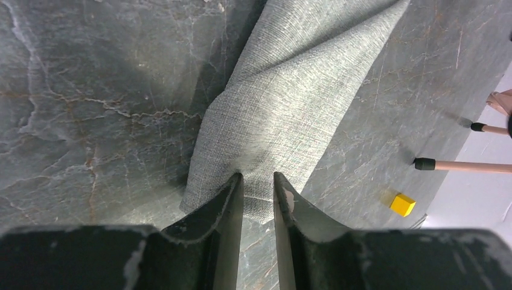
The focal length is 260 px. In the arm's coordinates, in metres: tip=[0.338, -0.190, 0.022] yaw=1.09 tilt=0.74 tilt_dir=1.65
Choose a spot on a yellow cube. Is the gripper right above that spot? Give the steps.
Yellow cube: pixel (402, 205)
Spot straight below the gripper: (256, 178)
Gap right in the picture: about 0.304 m
Gap up in the picture: about -0.201 m
Picture right, in the arm's axes = (cos(yaw), sin(yaw)) = (cos(1.09), sin(1.09)) = (0.462, 0.887)
Picture up, in the arm's axes = (-sin(yaw), cos(yaw)) = (-0.887, 0.462)
Move = gap right * picture right + gap up * picture up = 0.304 * (0.462, 0.887) + (-0.201) * (-0.887, 0.462) = (0.319, 0.177) m
Goal = tip + move = (0.338, -0.190) + (0.319, 0.177) = (0.657, -0.013) m
Distance to move = sqrt(0.319^2 + 0.177^2) = 0.365 m
Lined up (within 0.02 m)? 0.365 >= 0.02, so no
